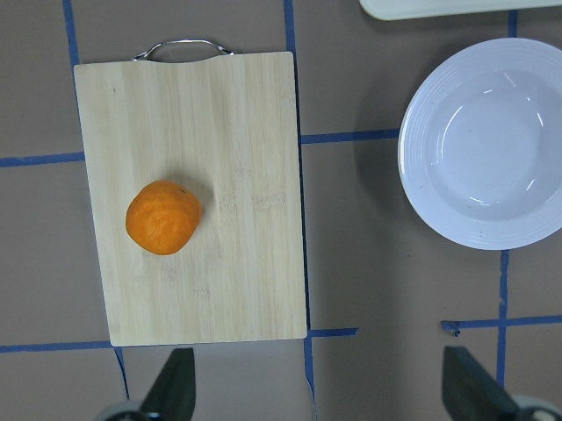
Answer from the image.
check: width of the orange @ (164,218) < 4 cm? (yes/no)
no
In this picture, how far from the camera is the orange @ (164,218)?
0.410 m
